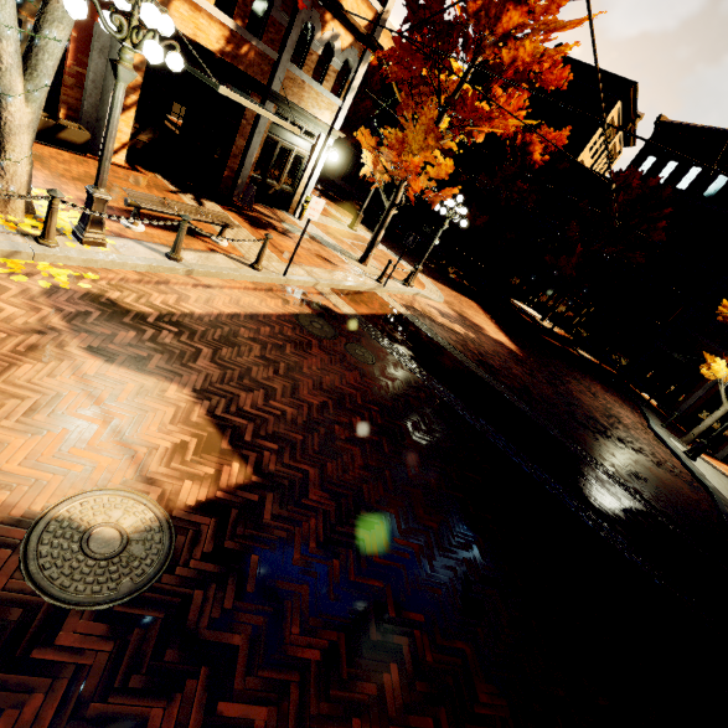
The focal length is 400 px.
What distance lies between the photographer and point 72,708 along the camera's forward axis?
233cm

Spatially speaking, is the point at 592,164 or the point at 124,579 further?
the point at 592,164

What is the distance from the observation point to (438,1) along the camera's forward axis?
9722 millimetres

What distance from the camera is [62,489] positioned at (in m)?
3.30

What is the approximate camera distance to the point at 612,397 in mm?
19201

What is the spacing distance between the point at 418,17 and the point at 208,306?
9625 mm

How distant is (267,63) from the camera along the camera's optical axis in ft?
37.8

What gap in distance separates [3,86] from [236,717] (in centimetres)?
747

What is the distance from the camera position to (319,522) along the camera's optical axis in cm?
437

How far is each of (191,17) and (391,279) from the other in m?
9.18

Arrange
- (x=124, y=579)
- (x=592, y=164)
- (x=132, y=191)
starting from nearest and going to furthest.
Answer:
1. (x=124, y=579)
2. (x=132, y=191)
3. (x=592, y=164)

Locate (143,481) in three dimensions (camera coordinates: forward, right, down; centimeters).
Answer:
(372, -211, 113)

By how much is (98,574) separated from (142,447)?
4.40 feet

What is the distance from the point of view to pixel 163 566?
320 centimetres

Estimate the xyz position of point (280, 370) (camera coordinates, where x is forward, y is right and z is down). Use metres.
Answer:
(6.49, -1.37, 0.11)

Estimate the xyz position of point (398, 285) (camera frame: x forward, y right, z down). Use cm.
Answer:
(1497, 128, -290)

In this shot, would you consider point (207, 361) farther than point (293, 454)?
Yes

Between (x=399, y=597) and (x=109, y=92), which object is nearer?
(x=399, y=597)

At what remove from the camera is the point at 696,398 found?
2123cm

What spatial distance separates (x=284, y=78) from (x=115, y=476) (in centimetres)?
1279

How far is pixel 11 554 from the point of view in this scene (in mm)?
2768

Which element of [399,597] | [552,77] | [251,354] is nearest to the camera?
[399,597]

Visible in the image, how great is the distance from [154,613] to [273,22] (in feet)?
45.2
